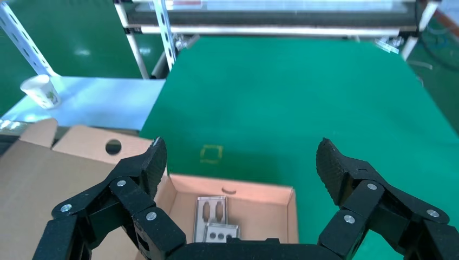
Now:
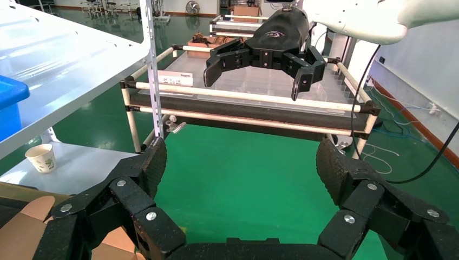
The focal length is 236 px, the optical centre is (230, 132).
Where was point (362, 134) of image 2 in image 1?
[414, 33]
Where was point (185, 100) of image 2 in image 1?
[193, 13]
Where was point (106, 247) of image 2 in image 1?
hidden
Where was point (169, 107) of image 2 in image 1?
[176, 22]
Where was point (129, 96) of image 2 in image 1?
[125, 14]
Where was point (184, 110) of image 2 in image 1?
[194, 24]
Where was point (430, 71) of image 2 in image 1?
out of view
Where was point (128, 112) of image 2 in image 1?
[128, 36]
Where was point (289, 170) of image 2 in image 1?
[335, 74]
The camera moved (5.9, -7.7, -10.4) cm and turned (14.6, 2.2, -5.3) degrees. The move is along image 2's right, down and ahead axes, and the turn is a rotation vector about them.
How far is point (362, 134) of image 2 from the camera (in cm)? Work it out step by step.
Match in image 1: (414, 33)
Lens distortion: small
With the camera's turn undone = (414, 33) rotated by (-14.6, -2.2, 5.3) degrees = (395, 115)
Parallax in x = 395 − 362 = 33 px
Pixels from centre = 395 − 230 = 165 px
Depth = (focal length × move right − pixels from centre × move ahead) ÷ parallax = (236 × 5.9 − 165 × (-10.4)) ÷ 33 = (1392.4 − (-1716)) ÷ 33 = 3108.4 ÷ 33 = 94.2 cm
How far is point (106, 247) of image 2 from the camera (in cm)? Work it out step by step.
Match in image 1: hidden, so can't triangulate
Estimated depth ≈ 40.5 cm
